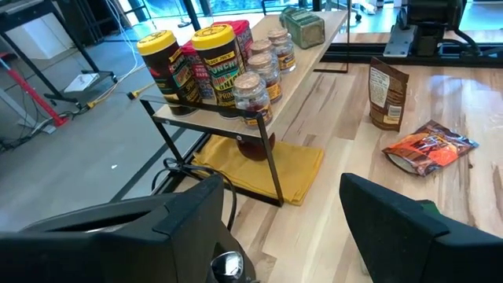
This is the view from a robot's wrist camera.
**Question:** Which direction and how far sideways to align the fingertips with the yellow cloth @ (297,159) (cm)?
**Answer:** right 6.5

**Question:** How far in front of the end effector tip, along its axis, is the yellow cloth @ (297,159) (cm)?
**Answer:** 31.6

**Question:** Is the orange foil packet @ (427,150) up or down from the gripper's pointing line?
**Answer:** down

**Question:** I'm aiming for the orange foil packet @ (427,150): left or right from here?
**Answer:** right

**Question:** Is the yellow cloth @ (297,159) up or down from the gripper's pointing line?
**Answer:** down

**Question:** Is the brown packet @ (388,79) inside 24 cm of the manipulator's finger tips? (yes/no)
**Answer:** no

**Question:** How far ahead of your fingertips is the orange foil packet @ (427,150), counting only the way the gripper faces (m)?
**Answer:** 0.271

